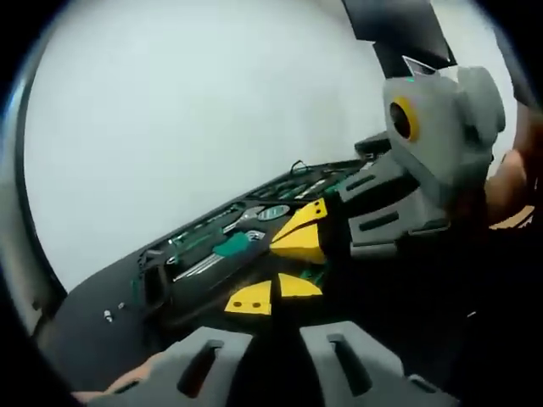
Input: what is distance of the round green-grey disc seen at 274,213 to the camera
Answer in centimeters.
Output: 29 centimeters
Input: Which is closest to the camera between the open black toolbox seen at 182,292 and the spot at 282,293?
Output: The spot at 282,293
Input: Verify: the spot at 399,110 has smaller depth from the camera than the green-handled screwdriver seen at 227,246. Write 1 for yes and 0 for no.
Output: 1
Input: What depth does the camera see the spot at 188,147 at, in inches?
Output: 22 inches
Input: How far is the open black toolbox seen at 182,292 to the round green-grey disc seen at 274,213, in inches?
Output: 7 inches
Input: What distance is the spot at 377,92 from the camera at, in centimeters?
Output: 154 centimeters
